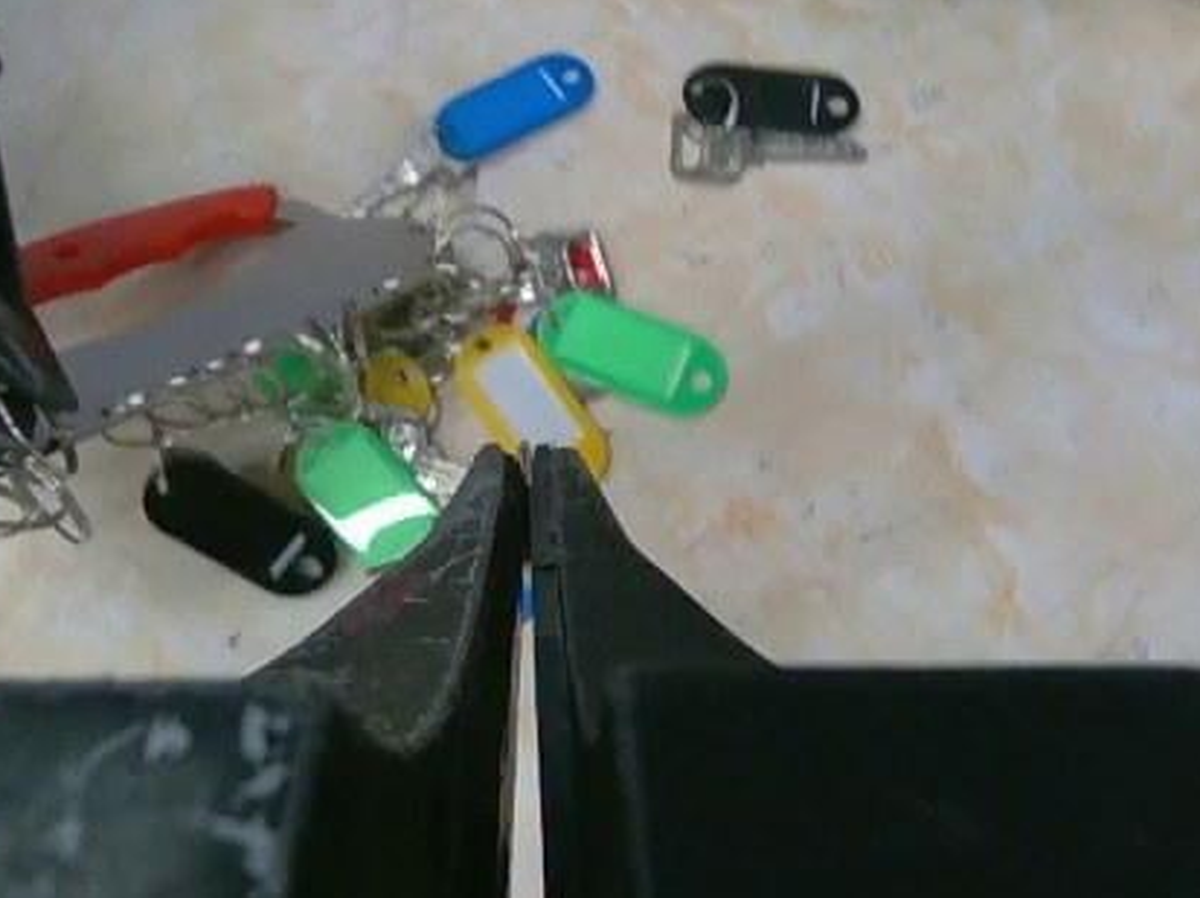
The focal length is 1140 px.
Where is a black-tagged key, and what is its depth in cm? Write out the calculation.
Pixel: (201, 507)
Edges: (221, 562), (263, 489)
Apparent size = sqrt((263 - 221)^2 + (562 - 489)^2) = 84 px
True size: about 2.0 cm
Depth = focal length * true size / apparent size = 1140 * 2.0 / 84 = 27.1 cm
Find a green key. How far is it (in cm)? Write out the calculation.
Pixel: (602, 341)
Edges: (543, 317), (723, 392)
Apparent size = sqrt((723 - 543)^2 + (392 - 317)^2) = 195 px
True size: about 4.9 cm
Depth = focal length * true size / apparent size = 1140 * 4.9 / 195 = 28.6 cm
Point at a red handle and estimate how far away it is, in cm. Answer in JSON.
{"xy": [79, 260], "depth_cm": 27.2}
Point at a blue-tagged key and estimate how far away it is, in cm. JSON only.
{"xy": [524, 100], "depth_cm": 32.3}
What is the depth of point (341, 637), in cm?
8.5
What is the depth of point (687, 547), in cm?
27.0
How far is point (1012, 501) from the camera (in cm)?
26.7
